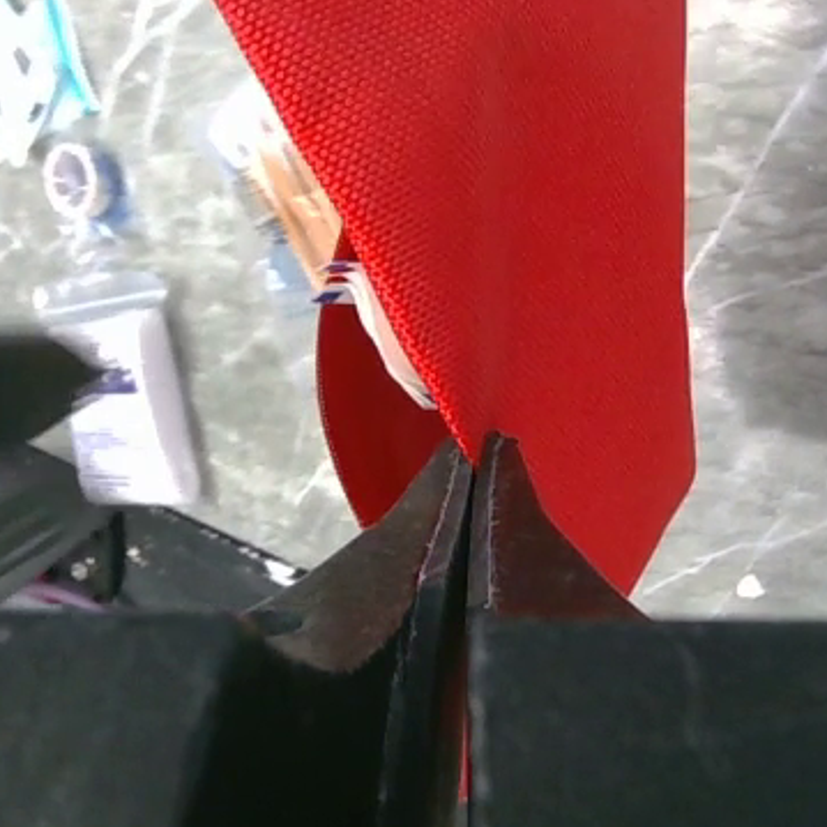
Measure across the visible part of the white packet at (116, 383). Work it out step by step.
True size ~ 11.9 cm
Edge pixels: (96, 273), (138, 502)
Size in the image = sqrt((138 - 96)**2 + (502 - 273)**2) = 233 px
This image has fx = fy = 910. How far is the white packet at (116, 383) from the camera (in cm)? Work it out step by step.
Depth = focal length * true size / size in the image = 910 * 11.9 / 233 = 46.5 cm
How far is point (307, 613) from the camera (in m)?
0.076
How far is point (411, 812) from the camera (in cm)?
6.2
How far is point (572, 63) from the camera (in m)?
0.147
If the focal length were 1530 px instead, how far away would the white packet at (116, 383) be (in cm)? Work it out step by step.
Depth = focal length * true size / size in the image = 1530 * 11.9 / 233 = 78.1 cm
